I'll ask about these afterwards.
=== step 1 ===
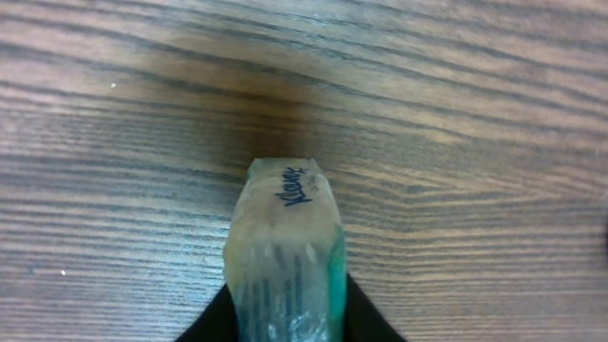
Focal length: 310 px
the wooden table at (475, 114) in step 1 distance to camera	0.111 m.
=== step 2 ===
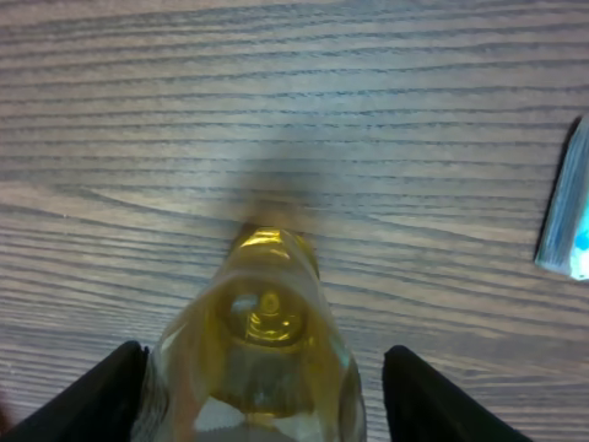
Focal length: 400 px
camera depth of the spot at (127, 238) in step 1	0.111 m.
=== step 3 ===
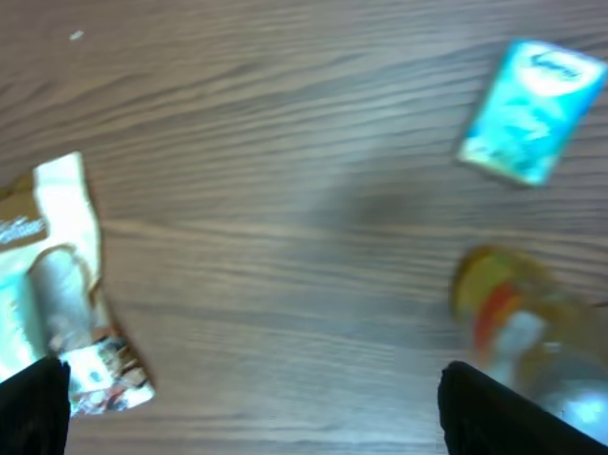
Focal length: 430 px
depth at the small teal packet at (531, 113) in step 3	0.257 m.
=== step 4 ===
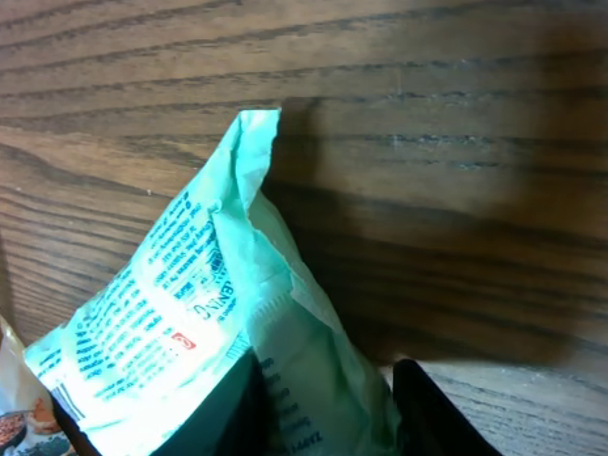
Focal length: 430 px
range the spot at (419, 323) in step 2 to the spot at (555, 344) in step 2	0.069 m.
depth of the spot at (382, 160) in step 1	0.113 m.
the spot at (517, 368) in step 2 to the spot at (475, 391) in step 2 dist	0.023 m.
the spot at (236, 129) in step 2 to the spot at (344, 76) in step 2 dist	0.057 m.
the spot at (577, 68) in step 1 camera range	0.110 m.
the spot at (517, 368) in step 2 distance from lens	0.203 m.
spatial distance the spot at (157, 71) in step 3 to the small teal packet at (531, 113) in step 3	0.262 m.
